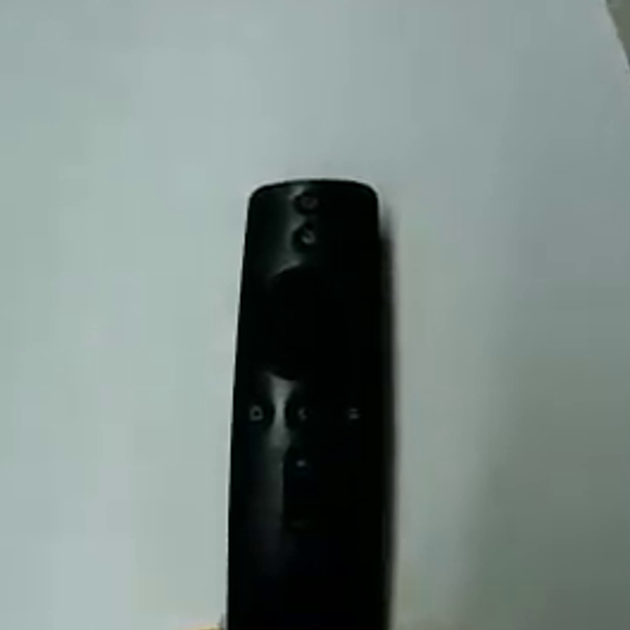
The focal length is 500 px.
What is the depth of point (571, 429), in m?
0.130
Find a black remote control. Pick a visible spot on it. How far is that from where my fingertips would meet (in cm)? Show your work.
Where the fingertips would meet: at (297, 576), depth ≈ 12.4 cm
Black remote control: at (307, 607), depth ≈ 10.0 cm
Forward = object depth - fingertip depth = 10.0 - 12.4 = -2.4 cm
Right of the fingertips ≈ 0.3 cm
Down from the fingertips ≈ -0.3 cm
Distance = √(forward² + right² + down²) = √((-2.4)² + 0.3² + (-0.3)²) = 2.4 cm
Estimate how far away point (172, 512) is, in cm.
13.1
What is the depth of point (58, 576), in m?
0.128
